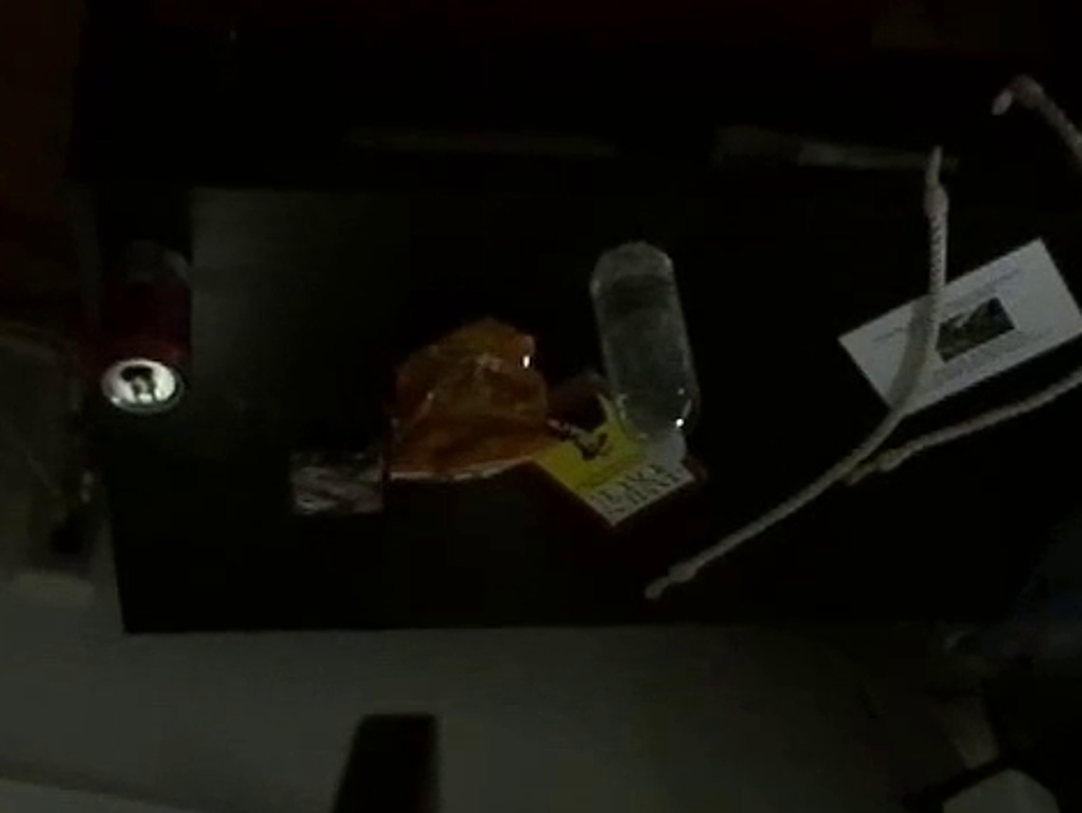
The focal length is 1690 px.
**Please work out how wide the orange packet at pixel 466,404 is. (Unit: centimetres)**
Looks like 12.5 centimetres.

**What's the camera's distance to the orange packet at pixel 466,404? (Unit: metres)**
1.277 metres.

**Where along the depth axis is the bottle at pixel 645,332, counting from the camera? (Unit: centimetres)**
Its depth is about 124.9 centimetres.

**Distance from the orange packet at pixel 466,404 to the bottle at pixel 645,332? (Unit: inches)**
Just about 5.8 inches.

